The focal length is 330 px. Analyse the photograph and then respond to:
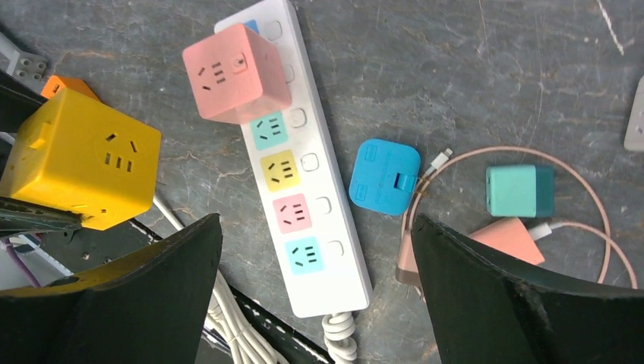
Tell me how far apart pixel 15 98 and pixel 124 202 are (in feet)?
0.289

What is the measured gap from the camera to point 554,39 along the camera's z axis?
265 millimetres

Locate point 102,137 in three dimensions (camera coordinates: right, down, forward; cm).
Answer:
(-12.4, -2.6, 18.6)

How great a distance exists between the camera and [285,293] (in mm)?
357

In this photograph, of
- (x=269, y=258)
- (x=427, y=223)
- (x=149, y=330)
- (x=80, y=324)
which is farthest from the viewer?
(x=269, y=258)

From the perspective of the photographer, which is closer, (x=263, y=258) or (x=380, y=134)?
(x=380, y=134)

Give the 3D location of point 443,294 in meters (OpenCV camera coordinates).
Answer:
(0.042, 0.038, 0.112)

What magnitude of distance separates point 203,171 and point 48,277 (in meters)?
0.302

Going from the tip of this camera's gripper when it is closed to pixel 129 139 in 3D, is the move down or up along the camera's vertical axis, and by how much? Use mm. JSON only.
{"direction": "up", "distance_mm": 44}

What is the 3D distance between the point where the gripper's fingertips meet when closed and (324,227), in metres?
0.157

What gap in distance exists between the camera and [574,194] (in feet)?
0.892

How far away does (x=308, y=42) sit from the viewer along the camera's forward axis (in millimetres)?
322

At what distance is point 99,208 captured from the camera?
18.7 centimetres

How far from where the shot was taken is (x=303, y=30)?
1.057ft

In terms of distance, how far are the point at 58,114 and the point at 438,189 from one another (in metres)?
0.282

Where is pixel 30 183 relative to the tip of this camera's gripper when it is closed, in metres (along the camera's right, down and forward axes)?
(-0.141, -0.016, 0.011)

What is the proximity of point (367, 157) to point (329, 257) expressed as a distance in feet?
0.324

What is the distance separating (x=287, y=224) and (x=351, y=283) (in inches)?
3.17

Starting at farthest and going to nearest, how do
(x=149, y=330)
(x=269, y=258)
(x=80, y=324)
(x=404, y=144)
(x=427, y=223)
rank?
1. (x=269, y=258)
2. (x=404, y=144)
3. (x=427, y=223)
4. (x=149, y=330)
5. (x=80, y=324)

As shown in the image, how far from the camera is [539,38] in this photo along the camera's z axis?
26.8cm

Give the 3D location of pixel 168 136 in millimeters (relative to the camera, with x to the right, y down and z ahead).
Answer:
(-176, -54, 379)

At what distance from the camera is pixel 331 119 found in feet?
1.061

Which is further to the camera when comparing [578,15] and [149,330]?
[578,15]

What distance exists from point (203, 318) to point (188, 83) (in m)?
0.307

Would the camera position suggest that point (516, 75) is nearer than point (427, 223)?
No

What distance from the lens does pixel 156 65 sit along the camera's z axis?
14.71 inches

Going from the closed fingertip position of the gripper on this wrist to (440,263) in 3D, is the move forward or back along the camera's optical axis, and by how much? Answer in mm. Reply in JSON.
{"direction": "back", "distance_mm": 35}
